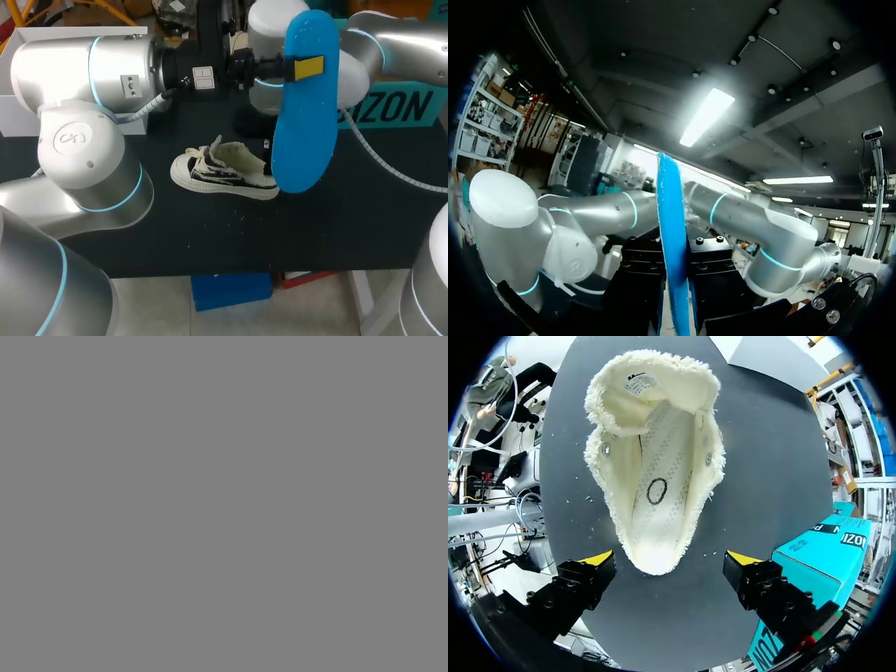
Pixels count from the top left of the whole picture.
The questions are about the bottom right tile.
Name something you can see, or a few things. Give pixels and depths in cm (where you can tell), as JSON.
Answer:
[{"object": "shoe", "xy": [659, 469], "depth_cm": 17.7}, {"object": "desk", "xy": [770, 462], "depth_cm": 20.0}, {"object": "shoebox", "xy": [819, 547]}]

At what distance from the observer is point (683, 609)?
198mm

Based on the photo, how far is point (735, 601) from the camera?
20.5cm

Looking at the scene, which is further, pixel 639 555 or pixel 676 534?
pixel 676 534

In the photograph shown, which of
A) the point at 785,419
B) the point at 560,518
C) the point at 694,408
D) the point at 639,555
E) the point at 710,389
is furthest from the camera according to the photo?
the point at 785,419

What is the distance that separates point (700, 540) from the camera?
0.195m

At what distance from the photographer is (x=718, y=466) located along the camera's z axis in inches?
3.65

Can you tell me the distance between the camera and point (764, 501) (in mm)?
202

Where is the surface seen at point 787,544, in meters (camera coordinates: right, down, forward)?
(0.210, 0.077, 0.199)

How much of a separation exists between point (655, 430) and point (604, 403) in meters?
0.114

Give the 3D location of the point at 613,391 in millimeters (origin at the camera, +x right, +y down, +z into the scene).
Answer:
(-40, -75, 72)

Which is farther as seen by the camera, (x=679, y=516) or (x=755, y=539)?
(x=755, y=539)

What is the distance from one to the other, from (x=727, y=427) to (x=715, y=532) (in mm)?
159

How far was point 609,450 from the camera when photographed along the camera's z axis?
0.100m

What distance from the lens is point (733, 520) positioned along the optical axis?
0.651 feet

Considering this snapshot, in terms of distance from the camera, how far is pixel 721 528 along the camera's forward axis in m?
0.197

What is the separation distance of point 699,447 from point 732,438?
0.338 feet

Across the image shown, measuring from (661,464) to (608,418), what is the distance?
105 mm
